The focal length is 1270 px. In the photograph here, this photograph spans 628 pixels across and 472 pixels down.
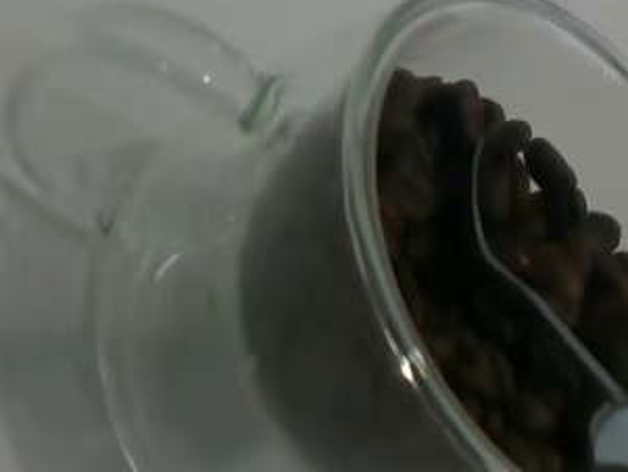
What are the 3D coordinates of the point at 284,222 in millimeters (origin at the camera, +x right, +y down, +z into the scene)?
(-4, -2, 191)

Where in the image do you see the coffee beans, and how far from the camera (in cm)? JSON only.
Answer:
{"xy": [512, 318], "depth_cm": 19.6}

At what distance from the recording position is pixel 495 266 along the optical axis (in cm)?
19.5

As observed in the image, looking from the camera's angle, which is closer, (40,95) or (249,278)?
(249,278)

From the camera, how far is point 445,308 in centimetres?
19.1

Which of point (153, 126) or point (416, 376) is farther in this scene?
point (153, 126)

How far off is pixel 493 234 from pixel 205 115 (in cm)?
9.6

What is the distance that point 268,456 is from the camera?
0.241m

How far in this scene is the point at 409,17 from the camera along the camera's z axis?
19.2cm

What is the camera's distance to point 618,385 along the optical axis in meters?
0.206

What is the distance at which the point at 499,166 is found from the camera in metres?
0.209

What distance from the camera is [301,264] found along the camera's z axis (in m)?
0.186

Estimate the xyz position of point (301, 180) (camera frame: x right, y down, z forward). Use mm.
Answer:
(-2, -8, 188)

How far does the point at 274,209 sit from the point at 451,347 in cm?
3.4

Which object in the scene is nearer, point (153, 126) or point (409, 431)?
point (409, 431)

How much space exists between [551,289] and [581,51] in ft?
0.145

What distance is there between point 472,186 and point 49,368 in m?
0.083

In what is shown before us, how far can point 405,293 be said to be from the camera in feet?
0.604
